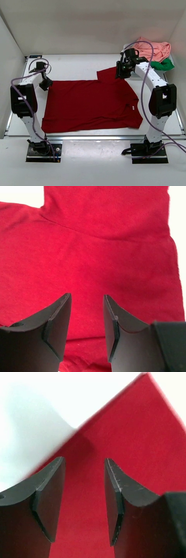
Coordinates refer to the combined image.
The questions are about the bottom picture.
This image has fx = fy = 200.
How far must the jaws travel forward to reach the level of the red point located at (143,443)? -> 3.2 cm
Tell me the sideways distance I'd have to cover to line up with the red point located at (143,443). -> right: 5.5 cm
